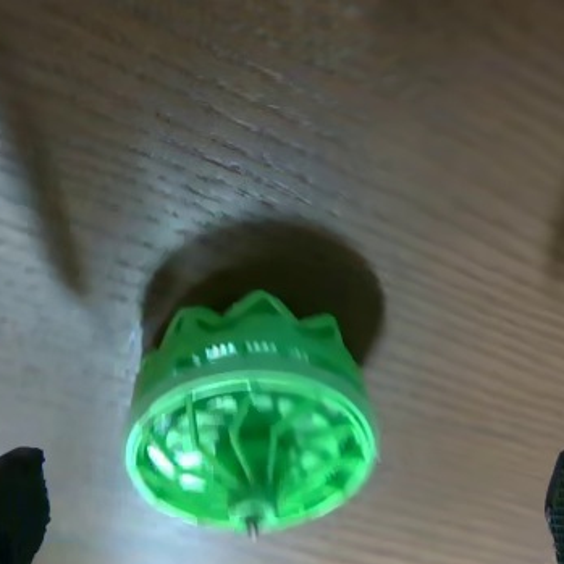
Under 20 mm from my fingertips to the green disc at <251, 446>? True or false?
true
